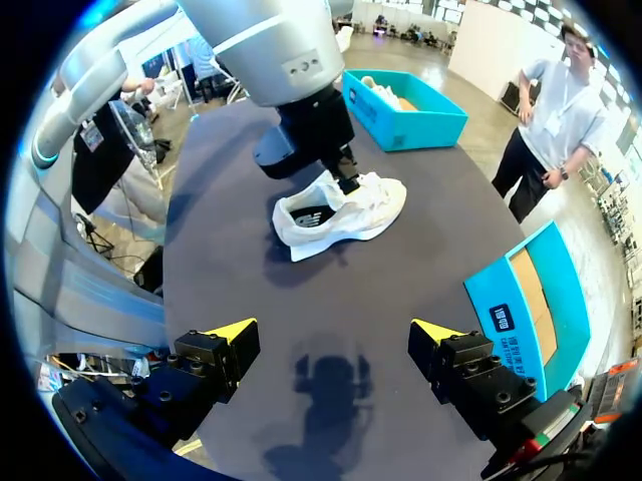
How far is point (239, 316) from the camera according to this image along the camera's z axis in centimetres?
35.2

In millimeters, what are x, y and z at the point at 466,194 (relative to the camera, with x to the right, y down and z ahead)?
(375, -147, 504)

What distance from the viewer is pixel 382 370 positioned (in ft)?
1.051

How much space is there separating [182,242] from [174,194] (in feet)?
0.617

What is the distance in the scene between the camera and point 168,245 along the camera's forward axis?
408 millimetres

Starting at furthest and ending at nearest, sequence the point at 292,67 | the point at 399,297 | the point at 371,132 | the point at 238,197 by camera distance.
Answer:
the point at 371,132 > the point at 238,197 > the point at 399,297 > the point at 292,67

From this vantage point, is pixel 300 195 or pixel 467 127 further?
pixel 467 127

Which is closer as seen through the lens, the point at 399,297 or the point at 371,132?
the point at 399,297

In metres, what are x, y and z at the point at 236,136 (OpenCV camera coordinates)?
(-0.333, -0.370, 0.585)

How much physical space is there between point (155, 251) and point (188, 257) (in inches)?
29.78

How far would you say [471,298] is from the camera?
0.372 meters

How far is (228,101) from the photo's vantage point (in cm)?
212.3

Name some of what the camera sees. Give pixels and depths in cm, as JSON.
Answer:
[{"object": "shoebox", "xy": [512, 302], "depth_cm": 26.0}, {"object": "shoe", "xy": [351, 205], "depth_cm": 34.1}]

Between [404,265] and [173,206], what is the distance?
2.023ft

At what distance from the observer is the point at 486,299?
1.077ft

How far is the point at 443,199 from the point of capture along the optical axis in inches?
19.27

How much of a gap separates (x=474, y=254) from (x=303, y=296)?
15.84 inches

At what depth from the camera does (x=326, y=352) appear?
33.3 centimetres
